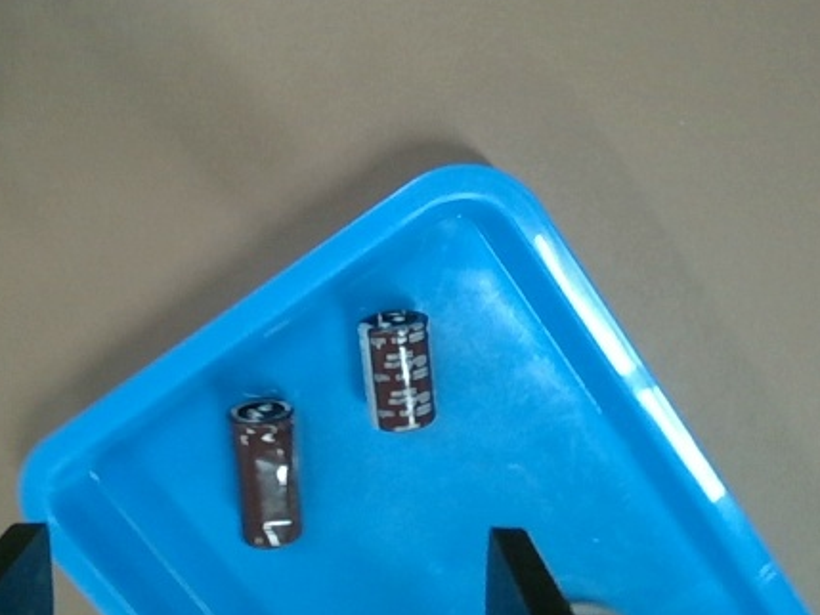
From the end effector fingertips to the tray at (559, 451) it is 21.7cm.
